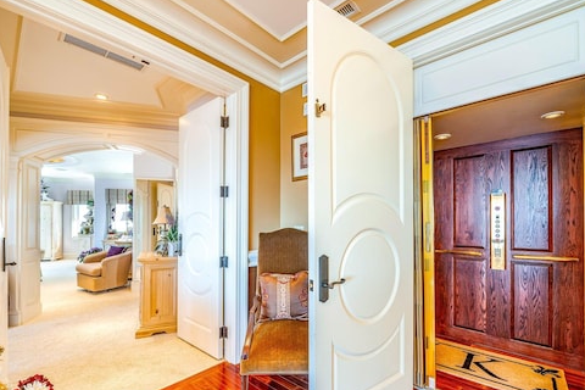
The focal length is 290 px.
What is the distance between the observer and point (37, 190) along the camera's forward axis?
13.1 feet

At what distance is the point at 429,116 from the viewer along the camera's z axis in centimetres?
205

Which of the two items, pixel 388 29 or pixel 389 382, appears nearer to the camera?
pixel 389 382

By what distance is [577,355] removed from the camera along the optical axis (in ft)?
7.53

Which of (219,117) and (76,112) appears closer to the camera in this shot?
(219,117)

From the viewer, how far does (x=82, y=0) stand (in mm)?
1700

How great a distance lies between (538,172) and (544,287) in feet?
3.33

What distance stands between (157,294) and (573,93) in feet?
12.8

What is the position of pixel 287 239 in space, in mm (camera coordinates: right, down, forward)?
(-51, 389, 2409)

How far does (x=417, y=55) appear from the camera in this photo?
80.6 inches

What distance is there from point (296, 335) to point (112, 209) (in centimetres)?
973

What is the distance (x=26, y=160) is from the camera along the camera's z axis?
367cm

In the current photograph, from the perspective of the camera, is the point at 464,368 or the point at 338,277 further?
the point at 464,368

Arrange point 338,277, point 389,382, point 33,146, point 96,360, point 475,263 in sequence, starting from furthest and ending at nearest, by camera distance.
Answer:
point 33,146 > point 475,263 > point 96,360 > point 389,382 > point 338,277

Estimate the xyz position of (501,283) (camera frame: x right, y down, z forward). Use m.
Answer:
(1.98, 0.86, 2.73)

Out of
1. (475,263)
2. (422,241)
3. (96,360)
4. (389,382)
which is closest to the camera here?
(389,382)

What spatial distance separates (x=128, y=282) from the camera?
5.73 metres

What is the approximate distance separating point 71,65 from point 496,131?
3958 millimetres

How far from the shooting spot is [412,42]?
2.07 metres

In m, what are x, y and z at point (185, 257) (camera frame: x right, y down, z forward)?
(-1.09, 0.65, 2.86)

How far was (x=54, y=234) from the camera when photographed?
972cm

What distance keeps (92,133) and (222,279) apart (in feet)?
9.59

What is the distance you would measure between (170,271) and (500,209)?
350 centimetres
